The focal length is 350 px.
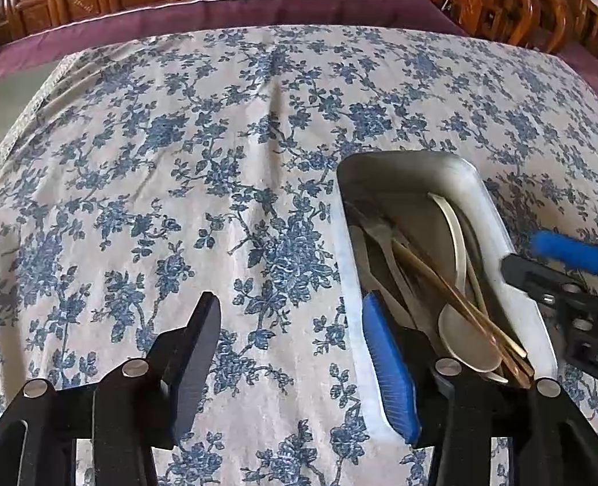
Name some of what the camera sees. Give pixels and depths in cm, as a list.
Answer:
- white tablecloth (156, 188): 31.1 cm
- purple underlayer (236, 13): 82.6 cm

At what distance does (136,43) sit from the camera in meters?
0.488

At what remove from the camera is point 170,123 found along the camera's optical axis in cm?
36.4

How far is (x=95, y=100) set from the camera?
39.5cm

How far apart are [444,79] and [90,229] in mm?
496

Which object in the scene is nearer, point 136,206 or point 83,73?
point 136,206

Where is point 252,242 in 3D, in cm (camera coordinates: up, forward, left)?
(0.0, 28.1, 3.7)

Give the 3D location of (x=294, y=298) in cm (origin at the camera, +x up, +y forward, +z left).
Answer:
(-4.1, 25.7, 0.3)

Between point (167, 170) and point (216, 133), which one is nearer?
point (167, 170)

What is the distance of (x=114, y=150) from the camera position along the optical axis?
1.115 ft

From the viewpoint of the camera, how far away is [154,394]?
0.075 metres

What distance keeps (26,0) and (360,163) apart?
1463 millimetres

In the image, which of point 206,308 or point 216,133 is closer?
point 206,308

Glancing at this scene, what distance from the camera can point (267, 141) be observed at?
34.8cm

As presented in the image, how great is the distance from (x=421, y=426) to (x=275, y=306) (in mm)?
189

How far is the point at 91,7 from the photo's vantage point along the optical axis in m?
0.890

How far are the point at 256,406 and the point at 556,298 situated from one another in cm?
18.7

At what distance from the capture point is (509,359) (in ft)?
0.663
